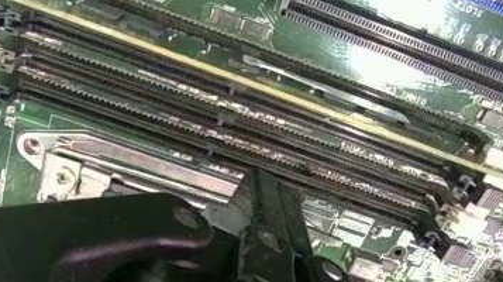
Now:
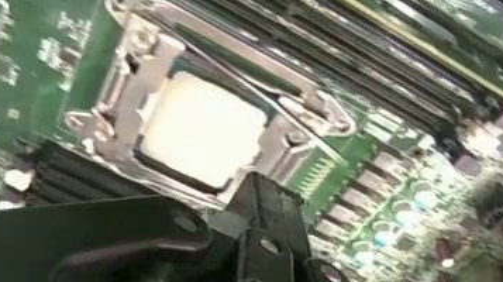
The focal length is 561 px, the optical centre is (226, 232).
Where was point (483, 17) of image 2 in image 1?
[434, 93]
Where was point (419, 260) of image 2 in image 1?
out of view
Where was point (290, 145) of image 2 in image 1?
hidden
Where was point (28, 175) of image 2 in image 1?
out of view
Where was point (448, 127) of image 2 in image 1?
[426, 218]
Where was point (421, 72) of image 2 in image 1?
[381, 163]
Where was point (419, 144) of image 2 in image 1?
[397, 243]
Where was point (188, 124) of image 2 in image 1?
hidden
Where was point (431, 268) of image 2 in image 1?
out of view
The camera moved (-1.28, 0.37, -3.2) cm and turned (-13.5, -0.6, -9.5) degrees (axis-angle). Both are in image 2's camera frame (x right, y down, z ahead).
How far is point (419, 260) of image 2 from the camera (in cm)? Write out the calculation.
Same point in image 1: out of view, so can't triangulate
Estimated depth: about 26.0 cm
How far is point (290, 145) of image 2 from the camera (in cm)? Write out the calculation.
Same point in image 1: hidden, so can't triangulate
Estimated depth: about 22.3 cm
